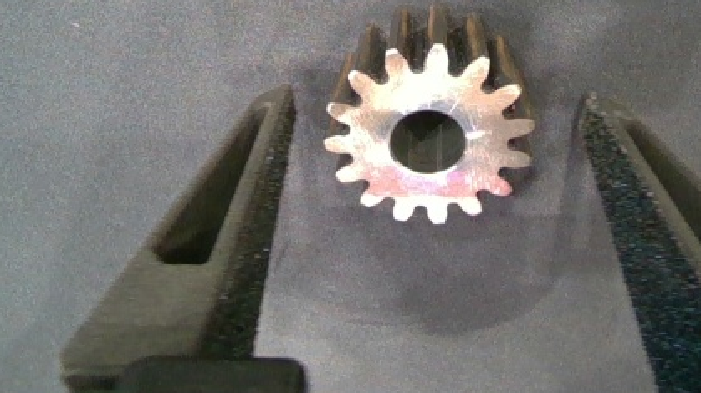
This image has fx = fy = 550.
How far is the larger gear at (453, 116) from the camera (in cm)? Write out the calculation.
Real size: about 3.9 cm
Edge pixels: (328, 105), (535, 124)
Apparent size = sqrt((535 - 328)^2 + (124 - 105)^2) = 208 px
Distance from the camera = focal length * real size / apparent size = 550 * 3.9 / 208 = 10.3 cm
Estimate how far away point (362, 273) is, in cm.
16.2
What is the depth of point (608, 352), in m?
0.174
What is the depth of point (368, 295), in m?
0.167
